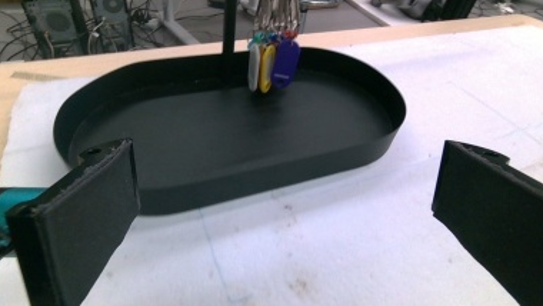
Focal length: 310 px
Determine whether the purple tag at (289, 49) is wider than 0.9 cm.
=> yes
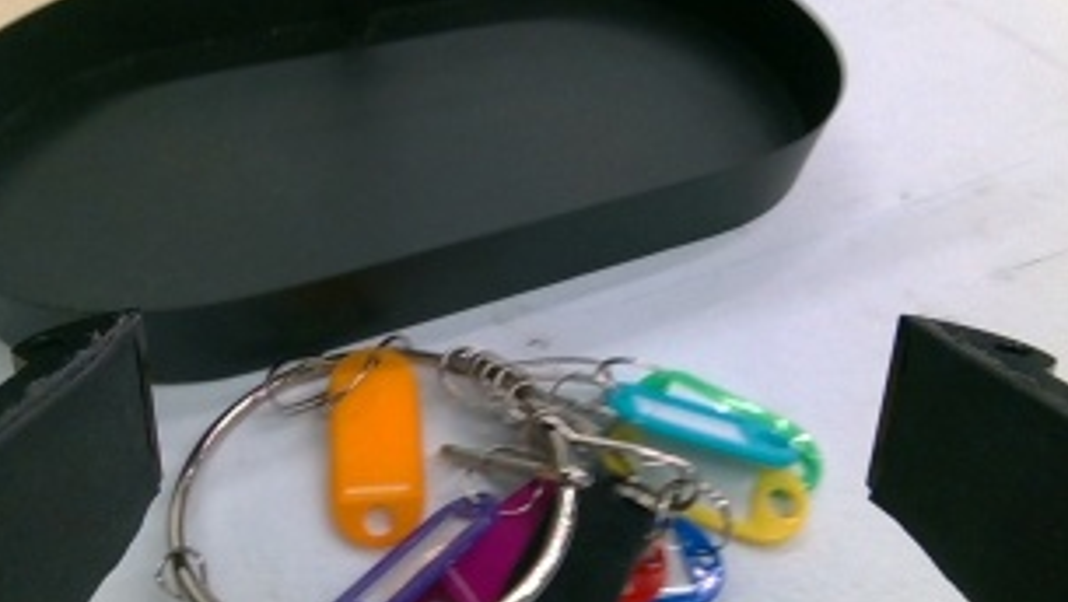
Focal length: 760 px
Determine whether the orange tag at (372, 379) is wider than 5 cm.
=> no
